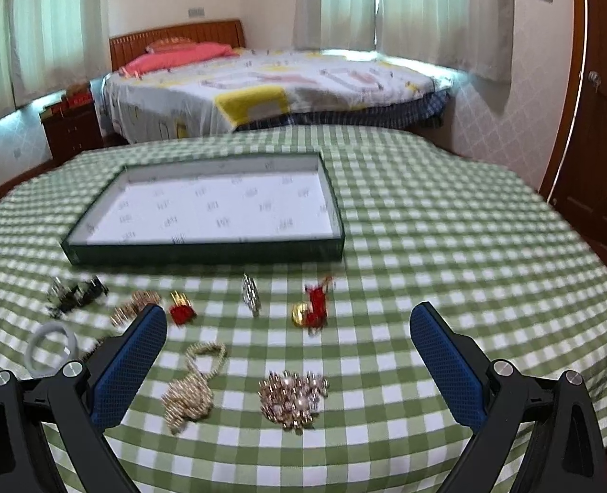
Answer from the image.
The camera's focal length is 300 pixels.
Between the spot at pixel (x=248, y=292) and the bed seen at (x=270, y=93), the one closer to the camera is the spot at pixel (x=248, y=292).
Straight-line distance, the bed seen at (x=270, y=93) to the spot at pixel (x=415, y=411): 776 mm.
Comparing the spot at pixel (x=78, y=31) with the spot at pixel (x=155, y=8), the object at greater depth is the spot at pixel (x=155, y=8).
